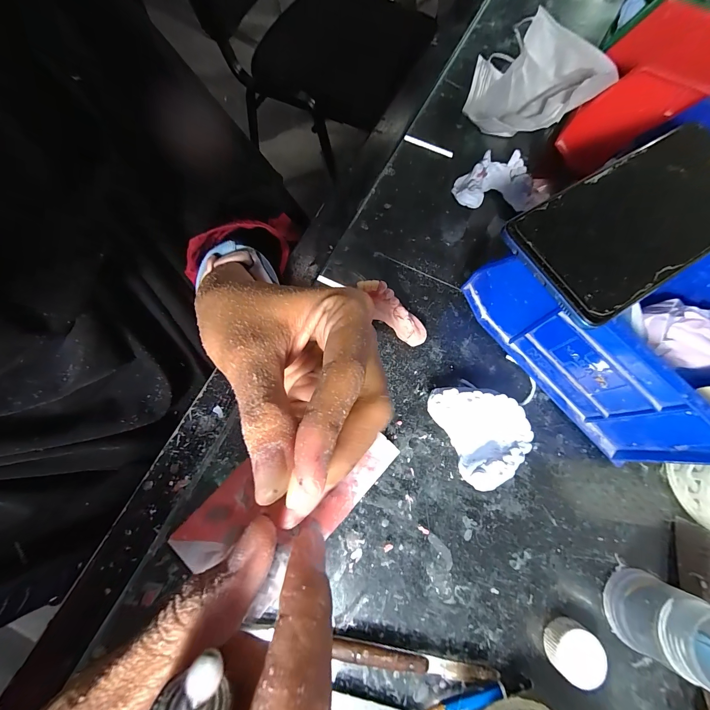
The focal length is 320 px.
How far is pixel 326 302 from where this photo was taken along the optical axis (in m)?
0.131

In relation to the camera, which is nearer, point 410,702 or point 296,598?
point 296,598

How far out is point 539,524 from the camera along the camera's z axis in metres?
0.218

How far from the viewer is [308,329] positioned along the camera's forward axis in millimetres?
133

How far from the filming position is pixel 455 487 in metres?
0.222

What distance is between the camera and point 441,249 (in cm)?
28.1

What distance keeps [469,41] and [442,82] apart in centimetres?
8.3

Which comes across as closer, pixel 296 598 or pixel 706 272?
pixel 296 598

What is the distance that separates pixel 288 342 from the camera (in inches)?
5.17

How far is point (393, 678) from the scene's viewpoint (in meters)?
0.190

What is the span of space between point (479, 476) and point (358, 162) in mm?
983

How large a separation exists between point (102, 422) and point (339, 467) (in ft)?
0.618

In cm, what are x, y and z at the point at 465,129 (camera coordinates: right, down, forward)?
(11.4, -23.3, 32.5)

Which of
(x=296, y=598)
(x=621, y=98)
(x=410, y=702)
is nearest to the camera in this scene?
(x=296, y=598)

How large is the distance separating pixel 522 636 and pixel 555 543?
0.060 meters

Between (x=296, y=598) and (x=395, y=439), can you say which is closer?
(x=296, y=598)

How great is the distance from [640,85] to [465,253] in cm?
17.1

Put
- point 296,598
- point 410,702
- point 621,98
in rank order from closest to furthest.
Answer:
point 296,598 → point 410,702 → point 621,98

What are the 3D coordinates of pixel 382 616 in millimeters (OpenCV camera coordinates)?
(17, 165, 199)

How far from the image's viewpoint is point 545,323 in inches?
8.11

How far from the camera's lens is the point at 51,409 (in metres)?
0.187

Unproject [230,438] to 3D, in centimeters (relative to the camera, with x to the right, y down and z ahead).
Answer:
(-9.0, 6.0, 22.8)

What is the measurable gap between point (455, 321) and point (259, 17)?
2080 mm
